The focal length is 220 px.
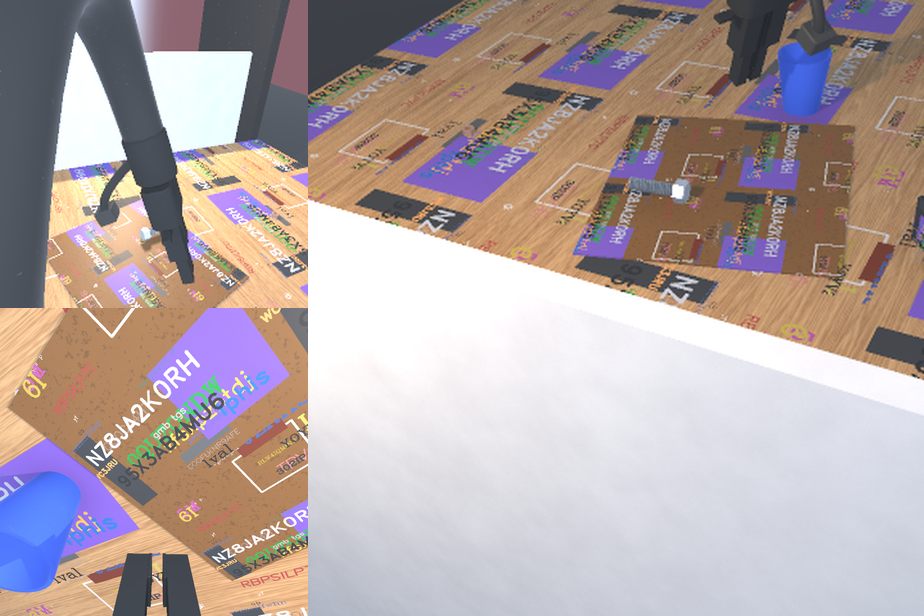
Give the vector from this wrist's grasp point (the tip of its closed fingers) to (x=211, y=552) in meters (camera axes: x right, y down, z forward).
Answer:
(0.061, 0.032, 0.102)

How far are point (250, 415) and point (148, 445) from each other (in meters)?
0.082

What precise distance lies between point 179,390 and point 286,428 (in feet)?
0.283

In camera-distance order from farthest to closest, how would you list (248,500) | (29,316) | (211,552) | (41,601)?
(41,601)
(211,552)
(248,500)
(29,316)

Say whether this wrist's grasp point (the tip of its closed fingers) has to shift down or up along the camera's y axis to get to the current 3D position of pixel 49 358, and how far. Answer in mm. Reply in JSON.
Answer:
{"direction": "up", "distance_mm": 139}

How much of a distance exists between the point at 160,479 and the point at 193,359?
0.331ft

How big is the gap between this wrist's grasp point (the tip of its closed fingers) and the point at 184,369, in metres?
0.132

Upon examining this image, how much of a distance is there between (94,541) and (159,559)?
0.257 ft

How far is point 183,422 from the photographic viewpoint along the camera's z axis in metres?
0.174

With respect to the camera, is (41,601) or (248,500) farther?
(41,601)

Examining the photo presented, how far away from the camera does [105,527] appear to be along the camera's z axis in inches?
9.56

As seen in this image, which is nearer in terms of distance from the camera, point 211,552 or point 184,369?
point 184,369

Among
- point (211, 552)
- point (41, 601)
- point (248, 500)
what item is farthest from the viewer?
point (41, 601)

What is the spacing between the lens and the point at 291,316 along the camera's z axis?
135 millimetres

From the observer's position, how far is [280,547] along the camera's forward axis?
23.3cm

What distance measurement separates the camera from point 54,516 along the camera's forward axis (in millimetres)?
170

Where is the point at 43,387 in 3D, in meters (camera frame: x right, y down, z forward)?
(-0.083, -0.056, 0.169)

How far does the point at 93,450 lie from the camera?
19.3 cm

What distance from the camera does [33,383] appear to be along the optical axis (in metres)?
0.168

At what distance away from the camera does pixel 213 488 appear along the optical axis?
0.202m

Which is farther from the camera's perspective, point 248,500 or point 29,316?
point 248,500

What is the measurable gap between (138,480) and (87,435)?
60mm

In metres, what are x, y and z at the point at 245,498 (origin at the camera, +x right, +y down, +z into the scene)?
(0.084, 0.034, 0.205)

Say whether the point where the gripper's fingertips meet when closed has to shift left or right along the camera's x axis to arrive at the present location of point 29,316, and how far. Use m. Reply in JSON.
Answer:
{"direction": "left", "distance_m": 0.085}

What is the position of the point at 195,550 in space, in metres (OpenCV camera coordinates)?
(0.046, 0.097, 0.246)

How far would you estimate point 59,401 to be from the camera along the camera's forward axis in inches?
6.83

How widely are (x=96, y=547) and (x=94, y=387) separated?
184 mm
